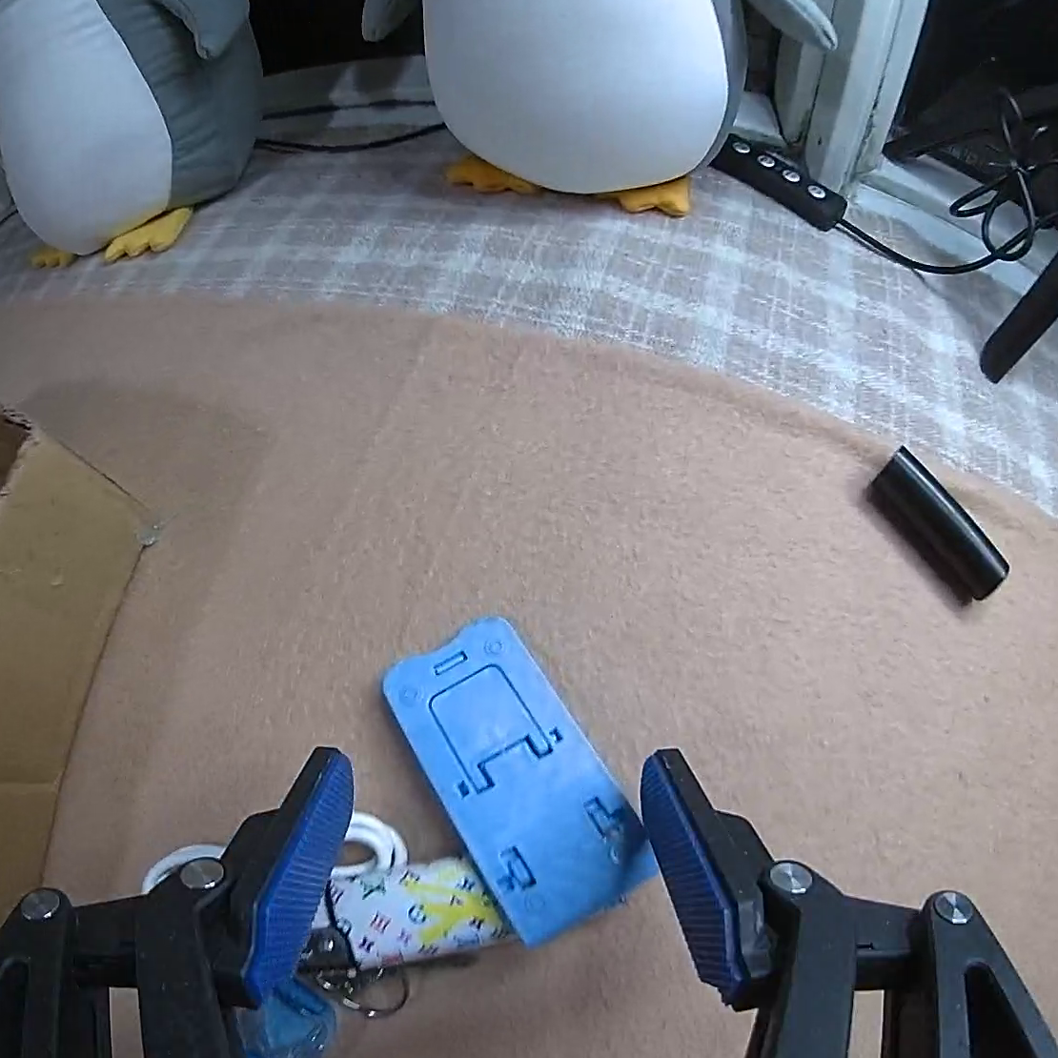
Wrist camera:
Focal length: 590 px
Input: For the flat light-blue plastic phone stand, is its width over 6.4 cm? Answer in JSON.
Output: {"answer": false}
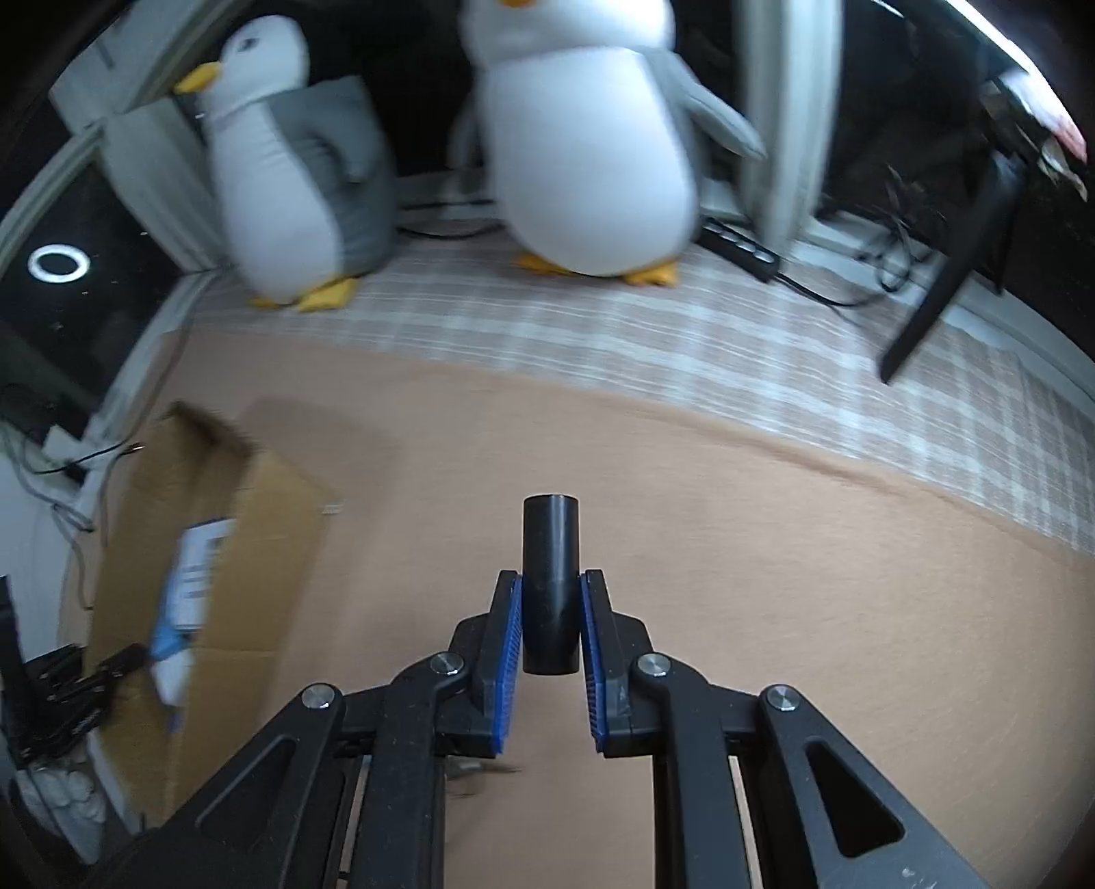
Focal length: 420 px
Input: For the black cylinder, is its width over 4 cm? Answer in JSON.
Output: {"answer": false}
